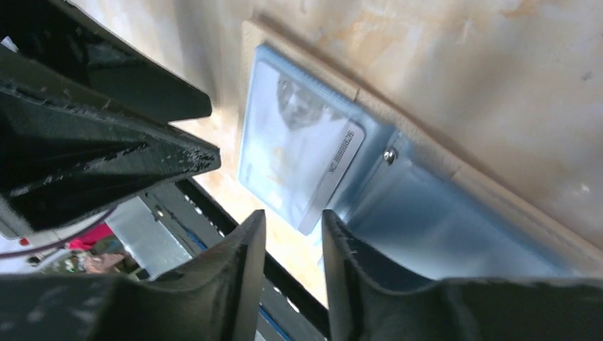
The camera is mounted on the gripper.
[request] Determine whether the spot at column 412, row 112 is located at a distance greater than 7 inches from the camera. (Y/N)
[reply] N.
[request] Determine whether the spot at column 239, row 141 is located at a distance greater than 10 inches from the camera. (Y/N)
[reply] N.
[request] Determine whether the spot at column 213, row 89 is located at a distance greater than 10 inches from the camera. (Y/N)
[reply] N.
